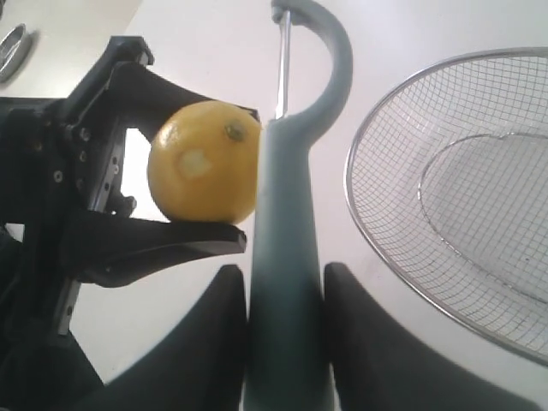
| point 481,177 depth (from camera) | 38.5 centimeters |
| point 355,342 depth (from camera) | 7.6 centimeters |
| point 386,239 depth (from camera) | 40.8 centimeters |
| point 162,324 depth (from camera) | 52.9 centimeters |
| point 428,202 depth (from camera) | 40.2 centimeters |
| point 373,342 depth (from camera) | 7.5 centimeters |
